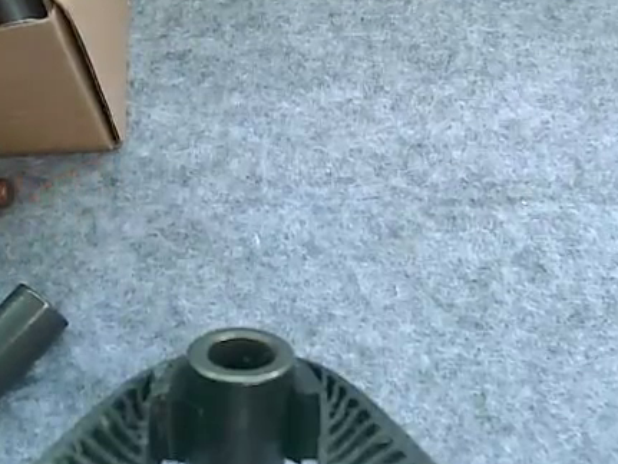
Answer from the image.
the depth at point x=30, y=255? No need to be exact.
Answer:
8 inches
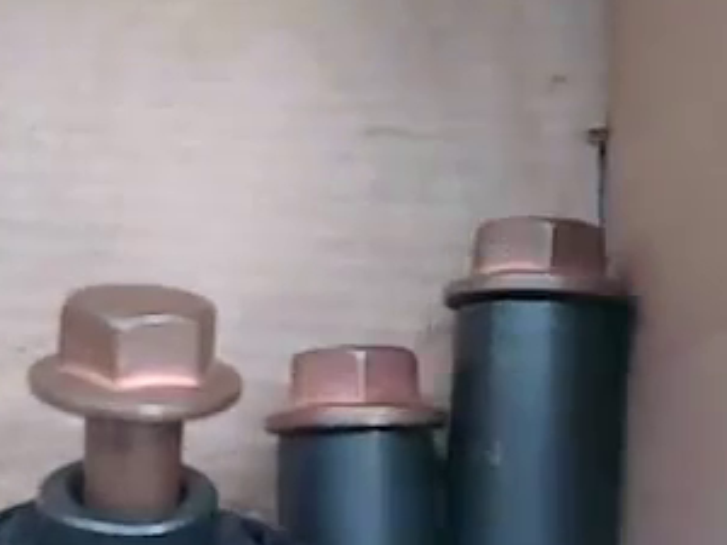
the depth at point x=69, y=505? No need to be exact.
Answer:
4 inches
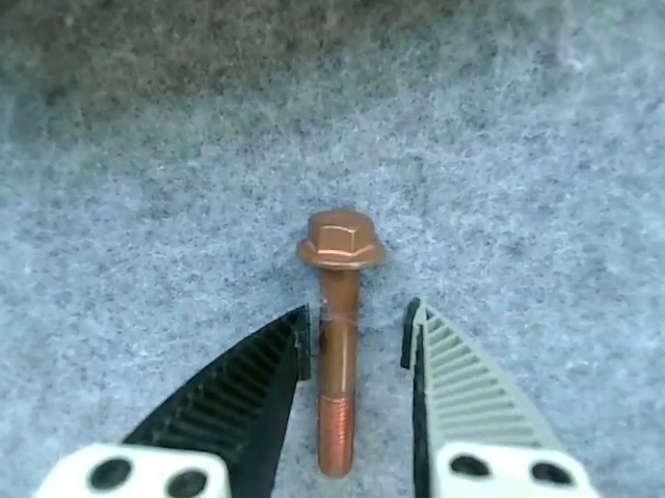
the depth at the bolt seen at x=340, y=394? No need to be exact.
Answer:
5 inches
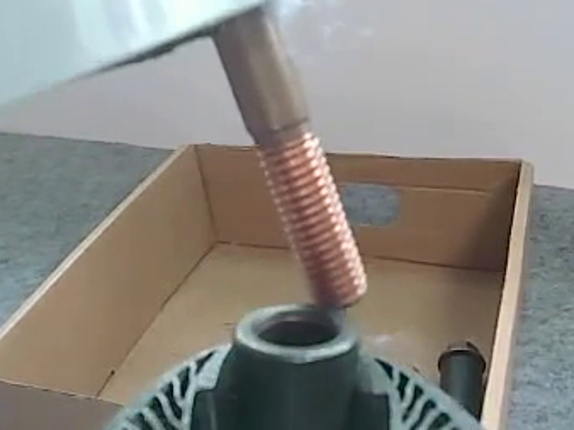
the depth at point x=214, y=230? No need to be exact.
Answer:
17 inches
